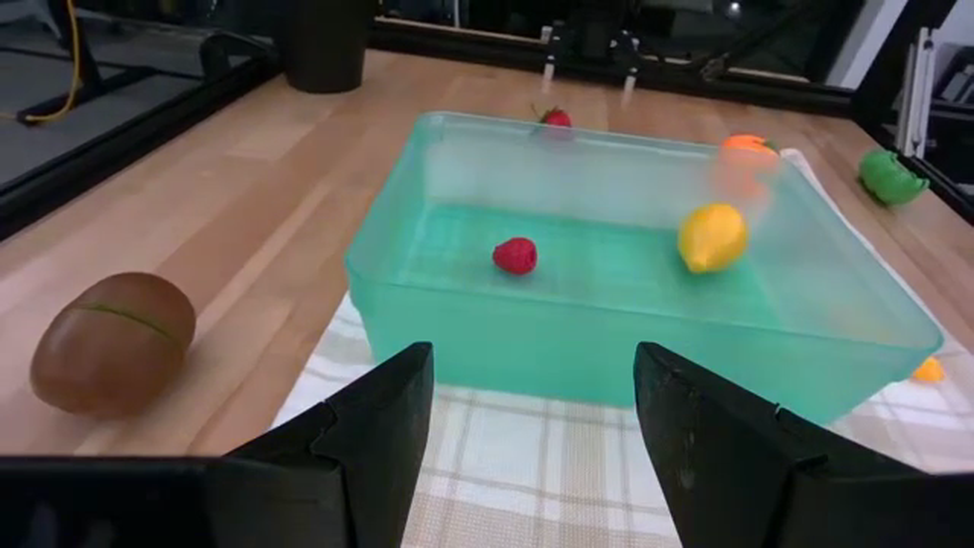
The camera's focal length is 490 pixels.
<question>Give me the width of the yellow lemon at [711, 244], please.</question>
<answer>1.7 inches</answer>
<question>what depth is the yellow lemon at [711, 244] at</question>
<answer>12.3 inches</answer>
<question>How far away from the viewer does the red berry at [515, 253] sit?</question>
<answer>12.0 inches</answer>
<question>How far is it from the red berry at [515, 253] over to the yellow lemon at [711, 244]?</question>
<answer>5.0 inches</answer>
